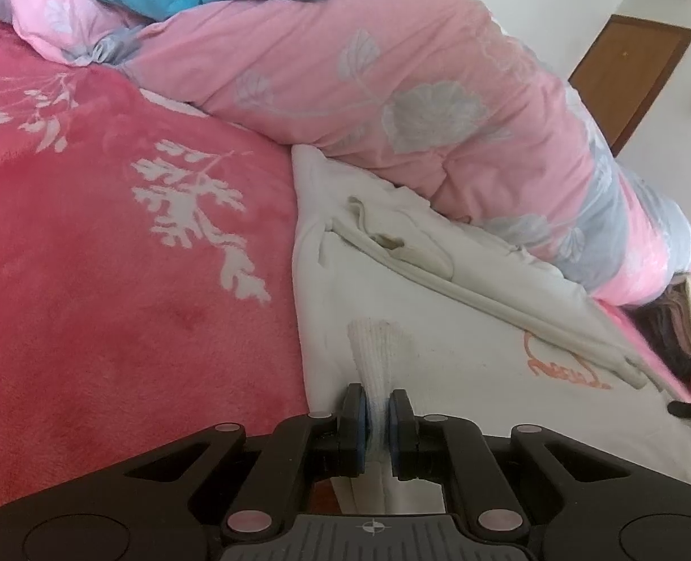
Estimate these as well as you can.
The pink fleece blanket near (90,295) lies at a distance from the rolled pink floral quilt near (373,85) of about 0.33 metres.
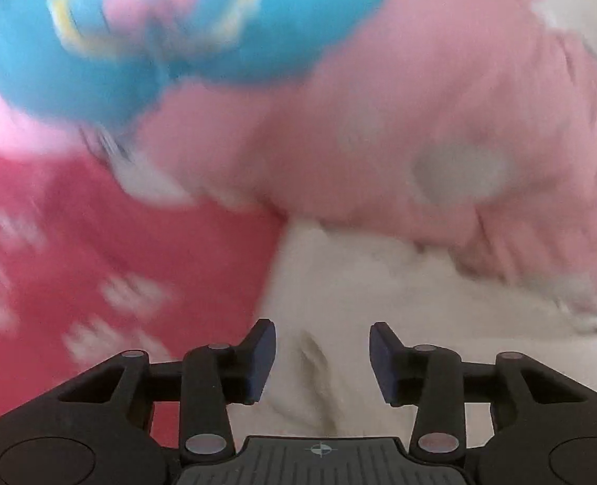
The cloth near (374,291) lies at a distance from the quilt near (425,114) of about 0.15 metres.
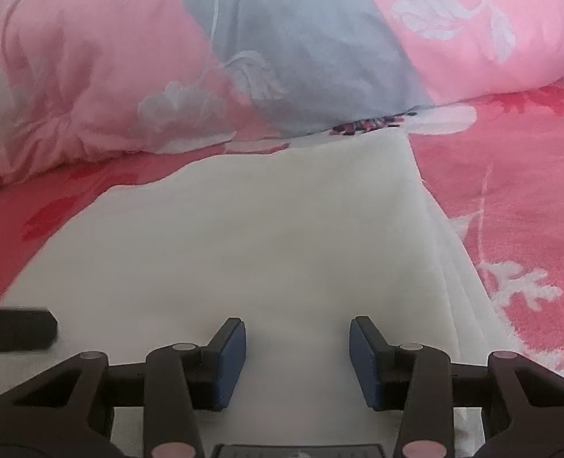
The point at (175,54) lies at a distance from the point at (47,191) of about 0.20 metres.
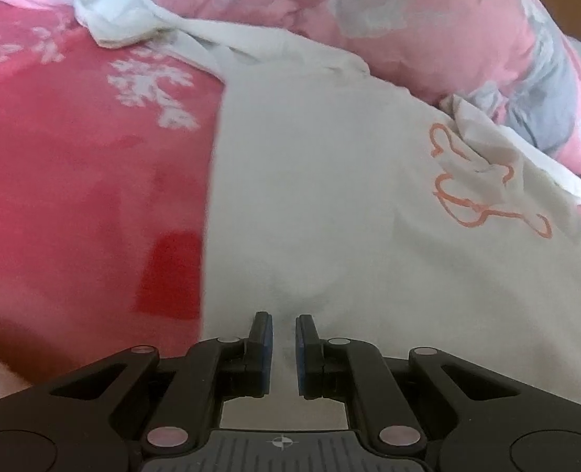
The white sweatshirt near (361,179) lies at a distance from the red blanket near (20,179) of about 0.21 metres.
